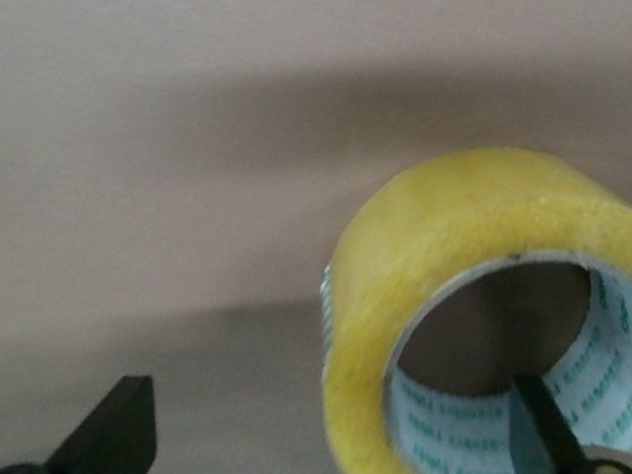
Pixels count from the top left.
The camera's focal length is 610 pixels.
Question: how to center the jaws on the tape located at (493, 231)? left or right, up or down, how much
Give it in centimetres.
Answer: Right: 3.8 cm; up: 4.9 cm

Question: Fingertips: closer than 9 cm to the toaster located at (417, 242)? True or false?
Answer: I can't tell, because I don't see any toaster.

